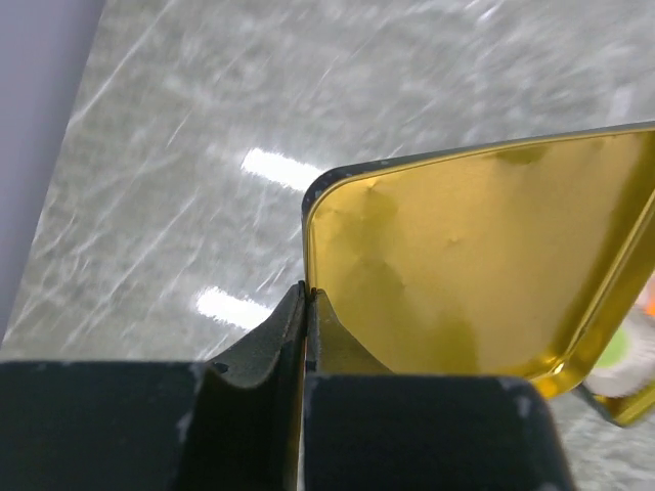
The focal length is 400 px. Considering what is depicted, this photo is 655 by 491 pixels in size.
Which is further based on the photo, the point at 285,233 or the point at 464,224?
the point at 285,233

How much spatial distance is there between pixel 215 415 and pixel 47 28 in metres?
0.407

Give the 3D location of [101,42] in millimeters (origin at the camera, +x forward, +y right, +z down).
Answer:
(354, -201, -184)

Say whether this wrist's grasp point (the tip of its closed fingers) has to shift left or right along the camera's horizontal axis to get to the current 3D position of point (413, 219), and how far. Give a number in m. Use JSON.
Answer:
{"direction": "right", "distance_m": 0.040}

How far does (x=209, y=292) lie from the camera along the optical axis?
37.0cm

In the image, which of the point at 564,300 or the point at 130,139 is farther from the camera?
the point at 130,139

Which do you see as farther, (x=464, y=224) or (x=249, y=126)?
(x=249, y=126)

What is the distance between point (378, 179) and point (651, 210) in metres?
0.155

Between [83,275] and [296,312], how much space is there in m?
0.337

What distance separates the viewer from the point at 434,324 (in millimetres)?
189

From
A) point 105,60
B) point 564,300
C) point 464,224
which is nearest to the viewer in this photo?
point 464,224

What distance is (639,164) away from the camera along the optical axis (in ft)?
0.592

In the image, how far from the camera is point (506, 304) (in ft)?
0.665

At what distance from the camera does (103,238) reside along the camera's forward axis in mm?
367

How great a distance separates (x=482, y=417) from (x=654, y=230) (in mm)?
226

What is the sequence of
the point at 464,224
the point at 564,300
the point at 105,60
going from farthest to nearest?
the point at 105,60
the point at 564,300
the point at 464,224

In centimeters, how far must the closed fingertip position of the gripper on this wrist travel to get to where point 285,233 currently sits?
22.0

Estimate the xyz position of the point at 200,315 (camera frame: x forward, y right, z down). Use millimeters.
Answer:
(371, -117, 63)

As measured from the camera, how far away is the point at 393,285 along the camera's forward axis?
16.6 centimetres

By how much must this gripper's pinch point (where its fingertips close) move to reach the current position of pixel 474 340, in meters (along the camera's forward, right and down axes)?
(0.058, 0.083, 0.030)

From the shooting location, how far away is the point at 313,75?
1.162ft

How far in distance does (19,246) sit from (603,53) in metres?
0.556

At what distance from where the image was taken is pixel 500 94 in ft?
1.160

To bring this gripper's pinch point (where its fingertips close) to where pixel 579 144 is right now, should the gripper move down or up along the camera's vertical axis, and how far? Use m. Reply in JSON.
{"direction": "up", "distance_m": 0.061}

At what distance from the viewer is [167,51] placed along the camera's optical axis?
0.354 meters

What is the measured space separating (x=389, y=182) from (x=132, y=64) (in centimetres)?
32.2

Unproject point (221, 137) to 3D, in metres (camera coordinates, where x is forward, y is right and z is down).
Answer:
(0.359, -0.094, -0.099)
